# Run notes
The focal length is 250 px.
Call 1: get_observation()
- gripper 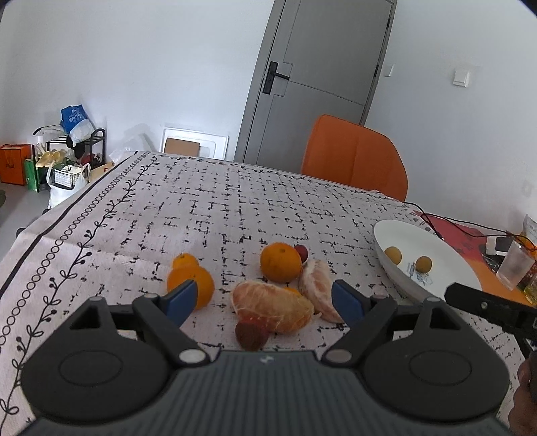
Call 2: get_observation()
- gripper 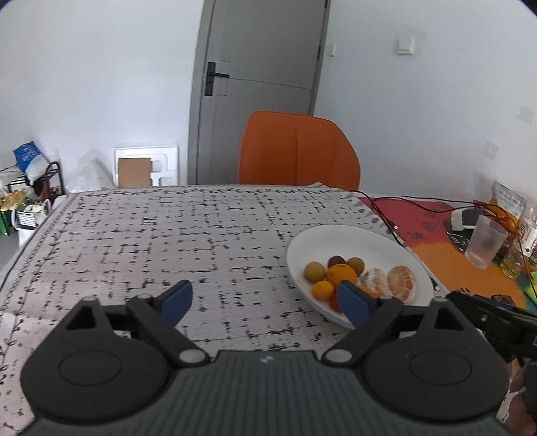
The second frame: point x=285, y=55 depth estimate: 143.1cm.
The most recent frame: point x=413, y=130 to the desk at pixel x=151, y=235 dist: 106.3cm.
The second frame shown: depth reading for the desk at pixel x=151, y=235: 35.0cm.
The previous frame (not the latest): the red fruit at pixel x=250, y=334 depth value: 17.0cm.
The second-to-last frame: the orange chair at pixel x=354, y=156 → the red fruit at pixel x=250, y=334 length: 83.4cm.
